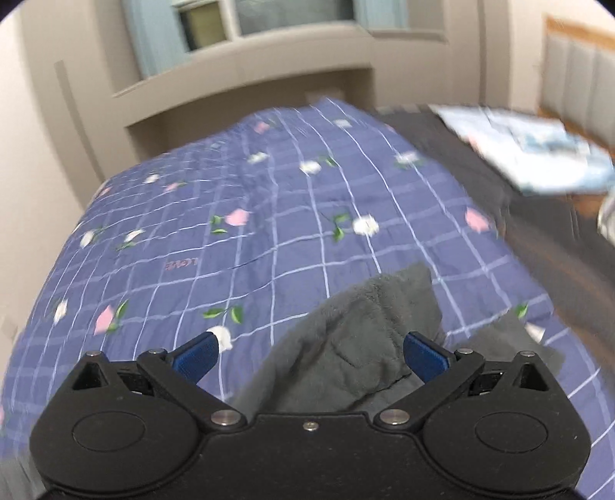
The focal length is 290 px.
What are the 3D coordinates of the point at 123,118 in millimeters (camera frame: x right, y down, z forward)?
(-990, -767, 1117)

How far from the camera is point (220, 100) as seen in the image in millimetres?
1332

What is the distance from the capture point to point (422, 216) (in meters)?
0.41

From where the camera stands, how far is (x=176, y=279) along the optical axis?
408 mm

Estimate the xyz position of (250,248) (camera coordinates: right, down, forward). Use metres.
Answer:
(-0.095, -0.025, 0.430)

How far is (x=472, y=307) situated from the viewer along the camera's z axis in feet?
0.94

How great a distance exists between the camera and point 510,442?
0.130ft

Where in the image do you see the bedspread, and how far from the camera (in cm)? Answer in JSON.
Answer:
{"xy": [231, 230], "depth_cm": 47.7}

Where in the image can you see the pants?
(358,339)

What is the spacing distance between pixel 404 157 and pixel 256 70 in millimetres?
1035

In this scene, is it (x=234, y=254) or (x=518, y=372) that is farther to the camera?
(x=234, y=254)

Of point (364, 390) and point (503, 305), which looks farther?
point (503, 305)

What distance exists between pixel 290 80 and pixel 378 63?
47.7cm

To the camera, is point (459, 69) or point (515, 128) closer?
point (515, 128)

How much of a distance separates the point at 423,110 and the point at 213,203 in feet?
2.78

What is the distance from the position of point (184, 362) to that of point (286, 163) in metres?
0.58

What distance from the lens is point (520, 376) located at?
68mm

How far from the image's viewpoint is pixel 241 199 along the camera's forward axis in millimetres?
548

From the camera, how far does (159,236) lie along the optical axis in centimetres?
50.6
